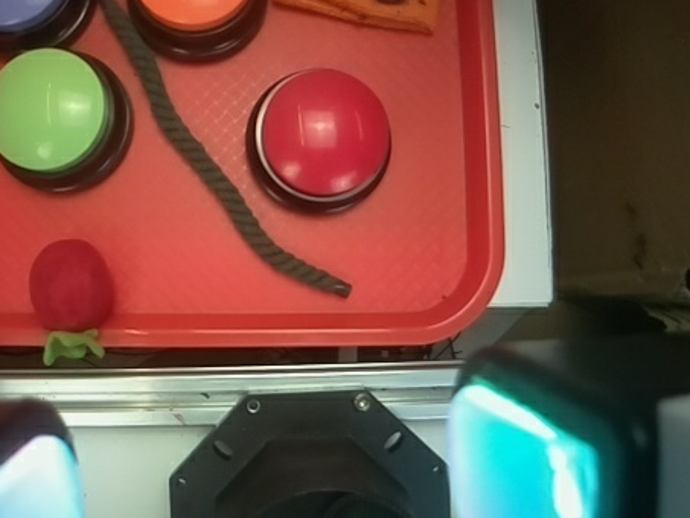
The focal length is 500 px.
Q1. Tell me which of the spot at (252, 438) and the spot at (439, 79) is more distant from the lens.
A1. The spot at (439, 79).

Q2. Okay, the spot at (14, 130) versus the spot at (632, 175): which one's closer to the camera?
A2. The spot at (14, 130).

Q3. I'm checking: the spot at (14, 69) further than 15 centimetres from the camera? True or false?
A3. True.

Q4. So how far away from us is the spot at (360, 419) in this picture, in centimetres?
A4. About 25.9 centimetres.

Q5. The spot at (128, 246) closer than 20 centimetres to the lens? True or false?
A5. False.

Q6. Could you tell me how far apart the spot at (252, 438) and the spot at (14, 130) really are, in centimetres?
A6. About 20.9 centimetres.

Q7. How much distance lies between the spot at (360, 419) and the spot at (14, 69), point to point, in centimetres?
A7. About 26.7 centimetres.

